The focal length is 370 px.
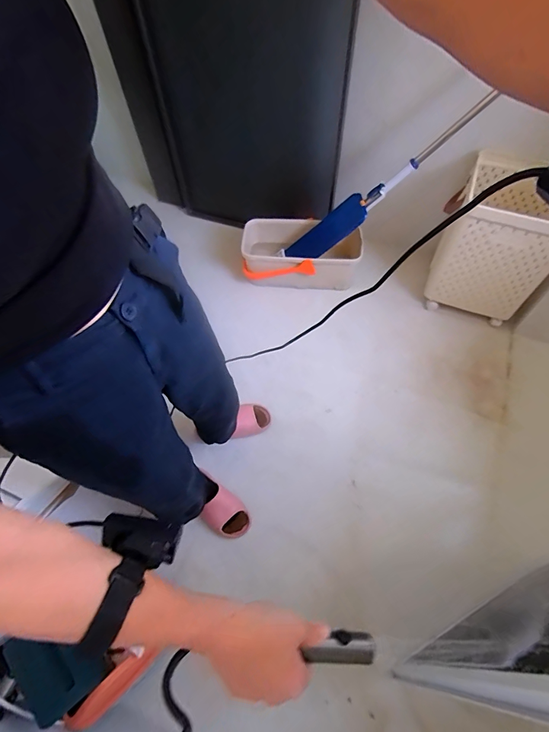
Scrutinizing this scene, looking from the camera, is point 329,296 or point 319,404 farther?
point 329,296

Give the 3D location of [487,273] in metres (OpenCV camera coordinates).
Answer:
(0.717, -0.313, 1.240)

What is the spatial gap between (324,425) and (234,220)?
99.2 cm

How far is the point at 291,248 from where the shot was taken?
147.7cm

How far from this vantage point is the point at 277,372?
134.4 centimetres

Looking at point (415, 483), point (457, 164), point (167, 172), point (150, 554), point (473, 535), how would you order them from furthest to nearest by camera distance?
1. point (167, 172)
2. point (457, 164)
3. point (415, 483)
4. point (473, 535)
5. point (150, 554)

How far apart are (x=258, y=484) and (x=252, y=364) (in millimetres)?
411

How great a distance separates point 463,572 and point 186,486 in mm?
765

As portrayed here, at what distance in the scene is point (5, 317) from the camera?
29.9 centimetres

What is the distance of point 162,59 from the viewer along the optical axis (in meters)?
1.348

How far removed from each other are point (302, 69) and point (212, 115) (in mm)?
389

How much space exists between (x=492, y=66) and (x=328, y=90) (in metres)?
1.279

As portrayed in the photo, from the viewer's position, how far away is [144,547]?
0.325 m

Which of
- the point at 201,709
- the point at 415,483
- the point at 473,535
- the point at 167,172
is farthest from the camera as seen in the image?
the point at 167,172

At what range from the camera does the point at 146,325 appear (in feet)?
1.363

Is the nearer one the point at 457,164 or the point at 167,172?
the point at 457,164

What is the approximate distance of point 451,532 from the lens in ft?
3.417

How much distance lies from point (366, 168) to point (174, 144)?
821mm

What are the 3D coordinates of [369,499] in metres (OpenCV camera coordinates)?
(0.292, 0.410, 1.128)

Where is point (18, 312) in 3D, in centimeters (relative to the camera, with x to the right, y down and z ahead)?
(-20.9, -4.4, 30.1)

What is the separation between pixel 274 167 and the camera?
56.87 inches

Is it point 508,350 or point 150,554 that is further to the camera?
point 508,350

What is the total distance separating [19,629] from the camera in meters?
0.261
